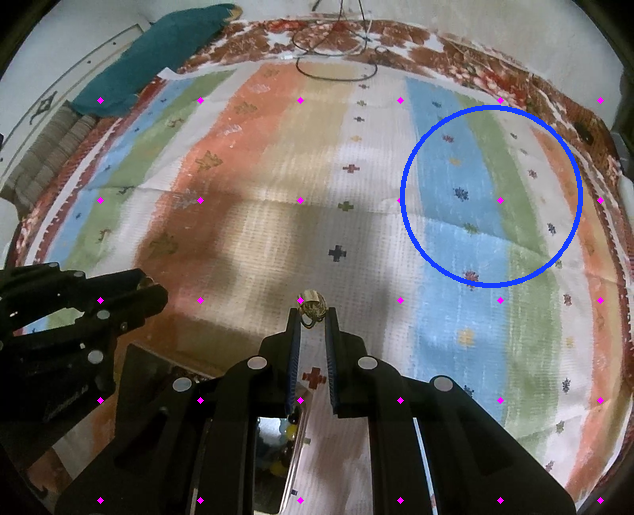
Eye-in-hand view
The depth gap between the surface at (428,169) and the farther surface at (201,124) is 2.3 inches.
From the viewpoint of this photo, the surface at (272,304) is 8.4 inches away.
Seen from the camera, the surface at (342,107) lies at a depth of 13.1 inches.
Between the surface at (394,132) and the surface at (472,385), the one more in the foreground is the surface at (472,385).
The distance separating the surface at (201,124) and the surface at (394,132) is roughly 12.2 inches.
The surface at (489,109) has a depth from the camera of 14.2 inches.
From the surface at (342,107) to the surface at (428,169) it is 6.8 inches.
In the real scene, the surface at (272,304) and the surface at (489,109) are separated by 22.8 inches, point to point.
